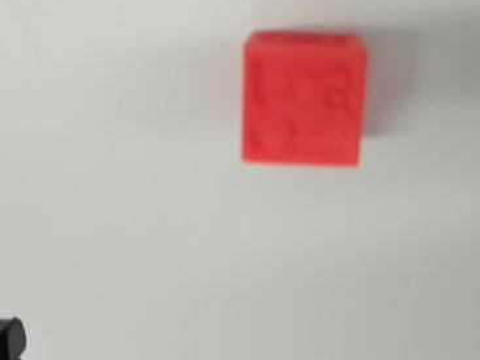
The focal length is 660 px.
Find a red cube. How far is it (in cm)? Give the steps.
Position in the image: (302, 77)
Endpoints: (243, 96), (362, 100)
Span in the image = sqrt((362 - 243)^2 + (100 - 96)^2) = 119 px
Actual span: about 5.2 cm
Distance = focal length * actual span / span in the image = 660 * 5.2 / 119 = 28.8 cm
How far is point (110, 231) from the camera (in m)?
0.368
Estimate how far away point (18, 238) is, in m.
0.370
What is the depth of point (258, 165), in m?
0.357
